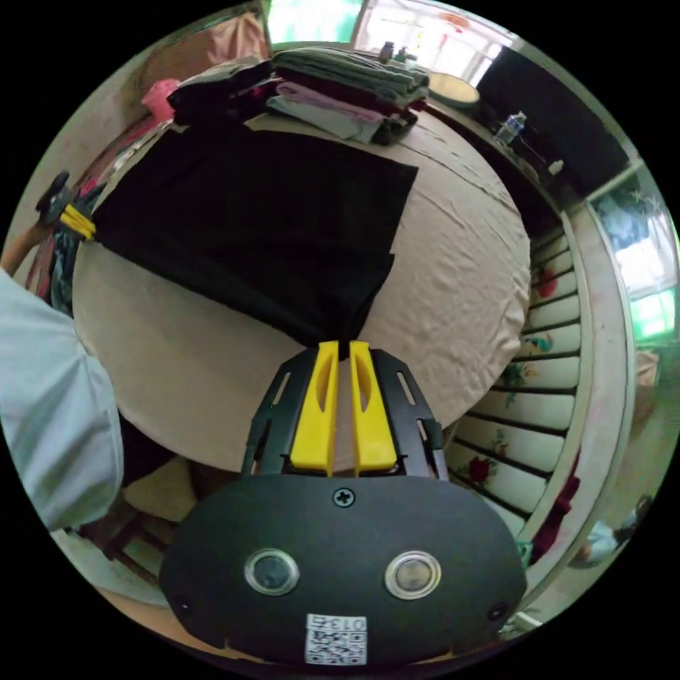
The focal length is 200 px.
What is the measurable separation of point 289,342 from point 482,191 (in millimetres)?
678

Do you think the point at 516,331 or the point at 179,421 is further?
the point at 516,331

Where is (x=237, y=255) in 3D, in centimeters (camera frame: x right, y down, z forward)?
(-15.6, -13.3, 25.8)

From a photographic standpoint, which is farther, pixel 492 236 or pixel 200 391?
pixel 492 236

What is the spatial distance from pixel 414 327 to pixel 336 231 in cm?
19.7

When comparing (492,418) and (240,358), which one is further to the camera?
(492,418)

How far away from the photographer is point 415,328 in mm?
300

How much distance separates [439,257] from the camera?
0.33 metres

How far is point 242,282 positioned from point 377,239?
0.733 ft

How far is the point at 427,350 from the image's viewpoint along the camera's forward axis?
299 millimetres

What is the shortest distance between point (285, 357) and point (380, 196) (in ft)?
1.09

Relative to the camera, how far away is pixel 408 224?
0.32 metres

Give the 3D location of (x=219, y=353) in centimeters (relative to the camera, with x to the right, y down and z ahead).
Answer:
(-17.1, 1.2, 24.9)

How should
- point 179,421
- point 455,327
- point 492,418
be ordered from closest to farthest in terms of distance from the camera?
point 179,421 < point 455,327 < point 492,418

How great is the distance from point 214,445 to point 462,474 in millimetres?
924

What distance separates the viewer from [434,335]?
305mm

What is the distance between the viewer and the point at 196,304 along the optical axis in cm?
24.9

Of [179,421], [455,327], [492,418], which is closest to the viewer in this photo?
[179,421]

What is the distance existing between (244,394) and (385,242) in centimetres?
32.2

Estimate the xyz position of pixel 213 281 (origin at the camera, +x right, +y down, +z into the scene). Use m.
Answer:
(-0.184, -0.090, 0.244)

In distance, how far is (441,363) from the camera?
11.87 inches

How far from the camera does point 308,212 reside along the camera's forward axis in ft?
0.92

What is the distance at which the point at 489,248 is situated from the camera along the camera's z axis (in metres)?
0.36
